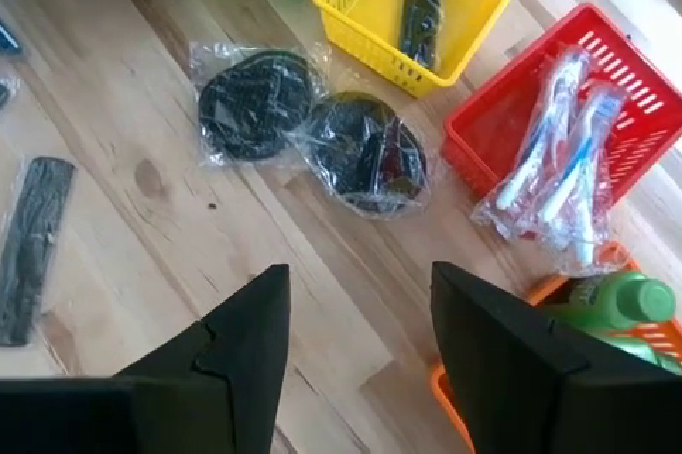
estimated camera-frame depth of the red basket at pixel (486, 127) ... 0.355 m.
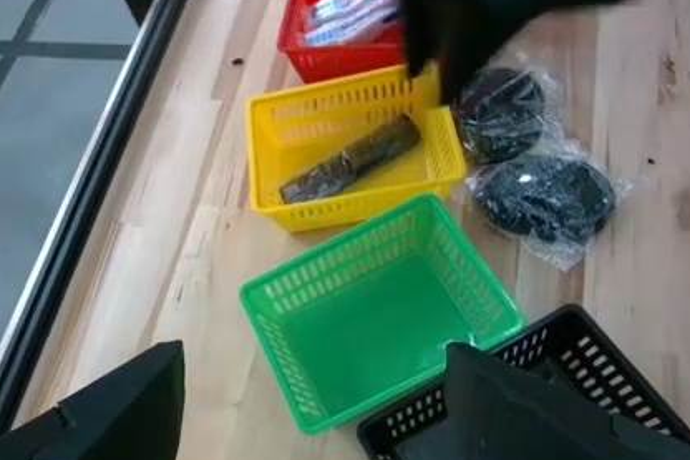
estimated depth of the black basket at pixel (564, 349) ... 0.346 m.
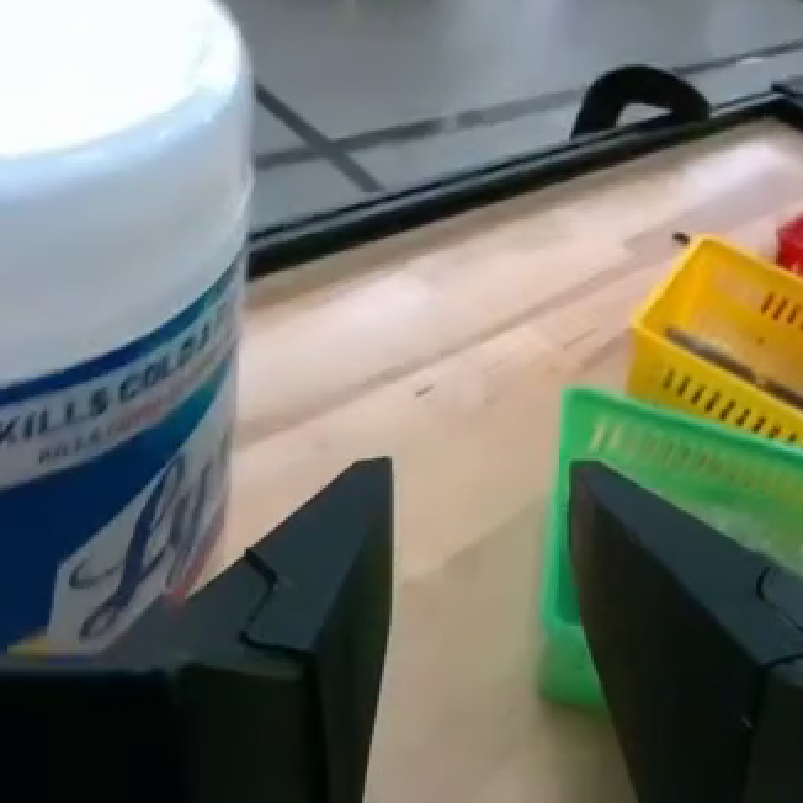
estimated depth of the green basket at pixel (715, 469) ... 0.318 m.
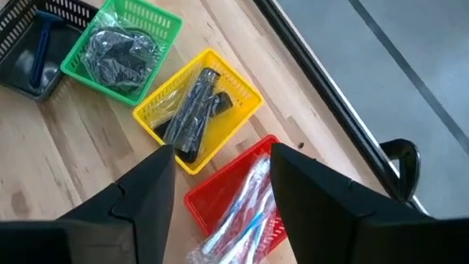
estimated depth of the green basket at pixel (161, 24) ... 0.470 m.
